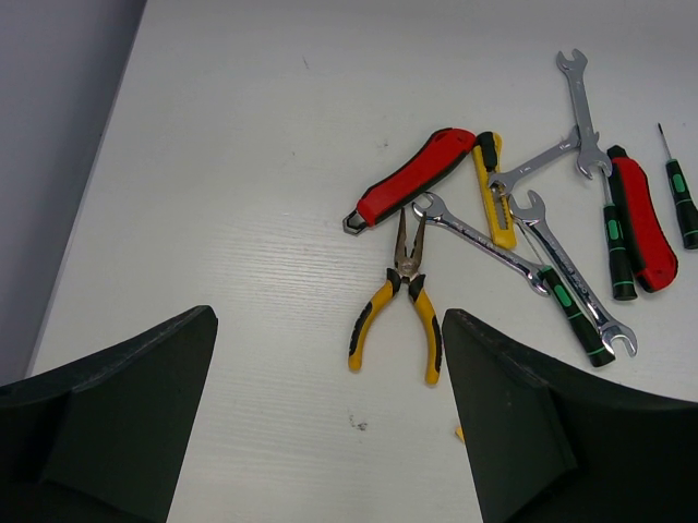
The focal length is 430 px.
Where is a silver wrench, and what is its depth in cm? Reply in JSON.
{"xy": [437, 213], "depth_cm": 41.2}
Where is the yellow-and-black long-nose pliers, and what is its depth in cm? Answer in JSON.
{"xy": [406, 271], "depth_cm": 38.9}
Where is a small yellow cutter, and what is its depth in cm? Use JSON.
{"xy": [488, 146], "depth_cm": 42.6}
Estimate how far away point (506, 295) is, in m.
0.39
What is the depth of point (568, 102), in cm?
46.0
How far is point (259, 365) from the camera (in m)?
0.37
